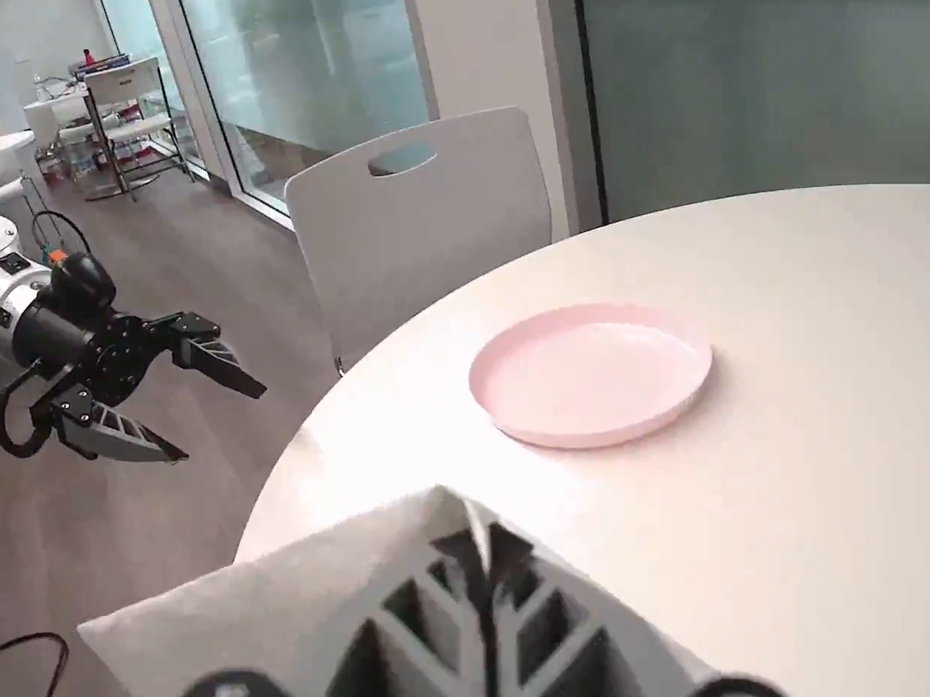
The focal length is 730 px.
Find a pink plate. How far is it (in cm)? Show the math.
Position in the image: (595, 371)
Edges: (469, 375), (706, 375)
Size in the image = 706 - 469 = 237 px
Real size ~ 18.3 cm
Depth = focal length * real size / size in the image = 730 * 18.3 / 237 = 56.4 cm
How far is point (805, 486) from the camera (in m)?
0.427
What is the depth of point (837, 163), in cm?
104.2
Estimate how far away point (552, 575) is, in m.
0.105
